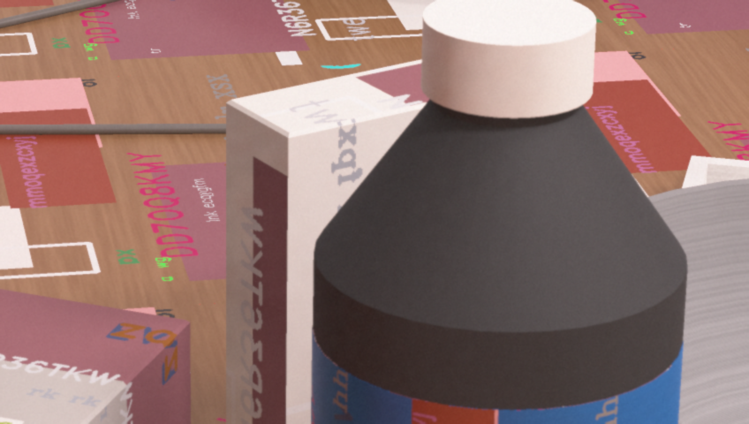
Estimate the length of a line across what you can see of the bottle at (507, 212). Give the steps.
Real span ≈ 5.7 cm
Edge pixels: (337, 212), (657, 212)
Apparent span = 657 − 337 = 320 px
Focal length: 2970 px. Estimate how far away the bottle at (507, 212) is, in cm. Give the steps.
Distance from the camera = focal length × real span / apparent span = 2970 × 5.7 / 320 = 52.9 cm
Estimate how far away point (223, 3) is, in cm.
98.2
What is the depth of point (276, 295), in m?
0.646
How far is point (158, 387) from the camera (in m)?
0.633
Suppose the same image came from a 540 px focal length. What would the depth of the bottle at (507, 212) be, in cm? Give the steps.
Distance from the camera = focal length × real span / apparent span = 540 × 5.7 / 320 = 9.6 cm
